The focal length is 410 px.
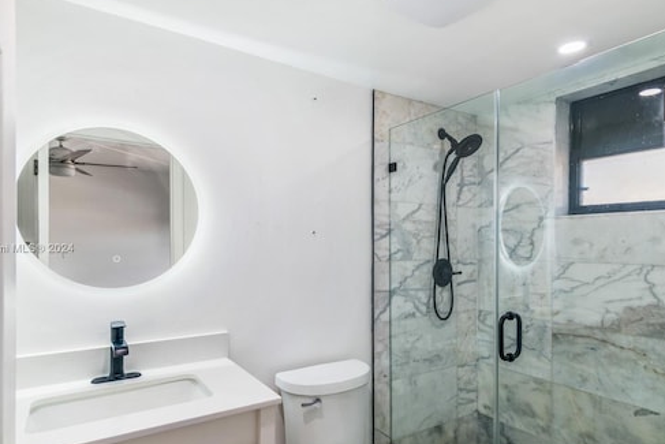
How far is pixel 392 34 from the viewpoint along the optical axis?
1737 mm

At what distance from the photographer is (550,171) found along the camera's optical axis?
2173 millimetres

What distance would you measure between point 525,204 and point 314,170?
1.16 m

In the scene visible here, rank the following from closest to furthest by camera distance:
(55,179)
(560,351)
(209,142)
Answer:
(55,179), (209,142), (560,351)

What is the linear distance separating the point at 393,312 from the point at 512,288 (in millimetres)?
661

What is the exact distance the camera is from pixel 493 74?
216cm

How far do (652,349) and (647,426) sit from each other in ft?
1.17

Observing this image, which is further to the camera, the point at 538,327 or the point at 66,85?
the point at 538,327

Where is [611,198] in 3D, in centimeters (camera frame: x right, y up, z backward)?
(137, 11, -200)

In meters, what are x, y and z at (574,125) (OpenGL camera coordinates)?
(1.25, 0.50, -2.13)

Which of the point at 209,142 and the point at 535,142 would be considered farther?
the point at 535,142

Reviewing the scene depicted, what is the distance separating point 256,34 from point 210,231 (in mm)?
831

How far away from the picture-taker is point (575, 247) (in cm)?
209

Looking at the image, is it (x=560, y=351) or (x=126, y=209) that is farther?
(x=560, y=351)

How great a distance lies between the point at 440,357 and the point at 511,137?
1292mm

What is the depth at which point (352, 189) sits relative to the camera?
2.18 meters

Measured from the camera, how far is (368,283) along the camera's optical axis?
221 cm

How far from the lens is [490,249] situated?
233cm

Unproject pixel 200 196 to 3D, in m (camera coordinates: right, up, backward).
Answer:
(-0.56, 0.11, -1.74)

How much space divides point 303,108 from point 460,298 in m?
1.40

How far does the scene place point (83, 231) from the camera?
4.98 feet

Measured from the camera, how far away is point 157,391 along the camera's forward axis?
1499mm

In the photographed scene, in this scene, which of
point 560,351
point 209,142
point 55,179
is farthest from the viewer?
point 560,351
